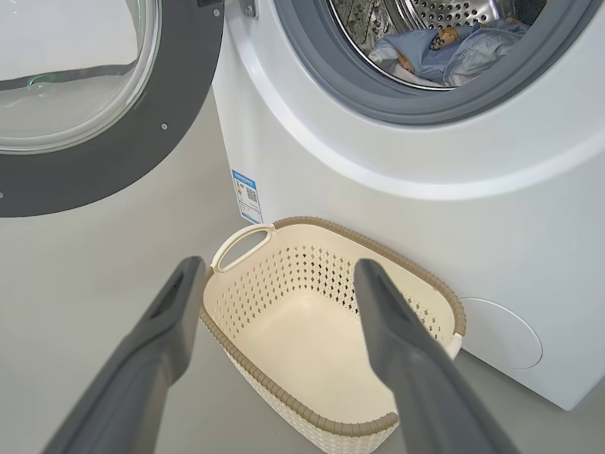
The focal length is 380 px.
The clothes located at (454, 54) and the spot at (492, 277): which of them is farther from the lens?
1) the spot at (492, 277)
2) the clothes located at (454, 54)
2)
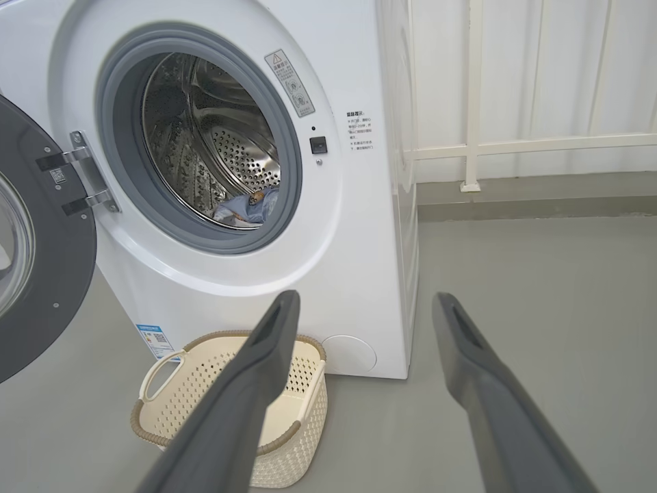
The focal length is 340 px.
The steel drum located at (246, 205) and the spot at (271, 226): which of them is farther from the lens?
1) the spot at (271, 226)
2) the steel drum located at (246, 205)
2)
